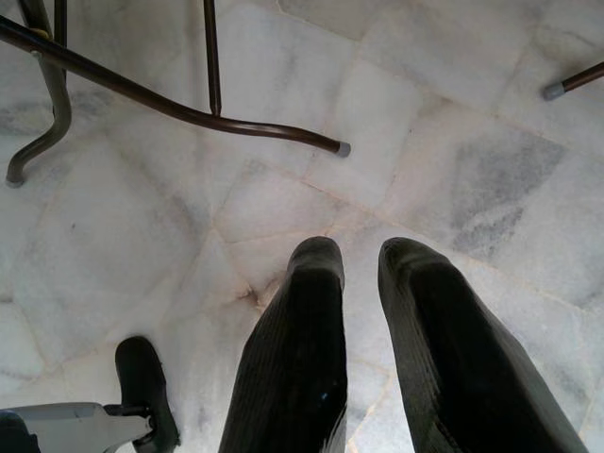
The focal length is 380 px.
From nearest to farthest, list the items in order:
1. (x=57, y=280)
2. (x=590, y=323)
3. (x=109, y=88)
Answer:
(x=109, y=88) → (x=590, y=323) → (x=57, y=280)

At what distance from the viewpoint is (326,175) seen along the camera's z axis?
70.2 centimetres

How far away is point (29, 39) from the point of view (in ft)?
1.277

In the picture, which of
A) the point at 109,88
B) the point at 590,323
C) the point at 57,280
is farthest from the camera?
the point at 57,280

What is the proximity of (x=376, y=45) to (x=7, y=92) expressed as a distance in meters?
0.768

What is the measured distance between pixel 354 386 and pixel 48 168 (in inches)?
27.98

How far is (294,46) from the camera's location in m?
0.756

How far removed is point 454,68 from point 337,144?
0.283 metres

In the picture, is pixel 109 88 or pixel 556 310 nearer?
pixel 109 88

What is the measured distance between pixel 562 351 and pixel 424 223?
0.990 ft

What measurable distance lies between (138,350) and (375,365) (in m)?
0.404

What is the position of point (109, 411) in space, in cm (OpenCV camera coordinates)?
(-26.5, 26.1, 52.0)

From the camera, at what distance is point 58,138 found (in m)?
0.612

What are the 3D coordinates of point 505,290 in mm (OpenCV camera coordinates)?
(343, 117, 641)

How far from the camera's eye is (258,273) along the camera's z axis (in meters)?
0.676

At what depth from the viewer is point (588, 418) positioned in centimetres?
59.9

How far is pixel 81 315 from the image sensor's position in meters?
0.689

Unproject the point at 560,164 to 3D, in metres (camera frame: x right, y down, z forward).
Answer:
(0.457, -0.100, 0.672)

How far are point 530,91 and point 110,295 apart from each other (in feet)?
2.826

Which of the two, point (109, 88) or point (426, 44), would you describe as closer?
point (109, 88)

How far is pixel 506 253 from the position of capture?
0.652m

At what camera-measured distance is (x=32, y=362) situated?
68.3 centimetres
